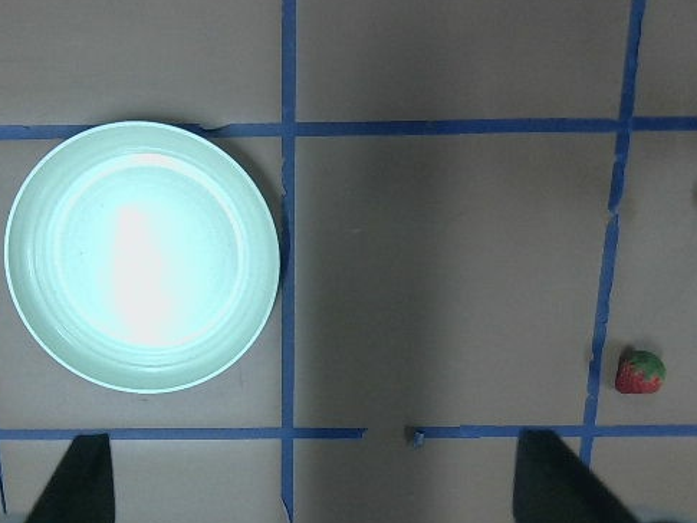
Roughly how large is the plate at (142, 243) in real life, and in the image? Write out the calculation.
Actual size ≈ 19.5 cm
Edge pixels: (5, 257), (278, 257)
Size in pixels = 278 - 5 = 273 px
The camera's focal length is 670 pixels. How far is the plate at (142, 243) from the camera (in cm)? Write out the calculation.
Depth = focal length * actual size / size in pixels = 670 * 19.5 / 273 = 47.9 cm
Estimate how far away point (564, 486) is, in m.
0.121
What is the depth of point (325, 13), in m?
0.457
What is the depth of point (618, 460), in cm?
53.7
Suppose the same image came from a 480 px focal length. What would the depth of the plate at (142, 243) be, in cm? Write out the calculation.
Depth = focal length * actual size / size in pixels = 480 * 19.5 / 273 = 34.3 cm
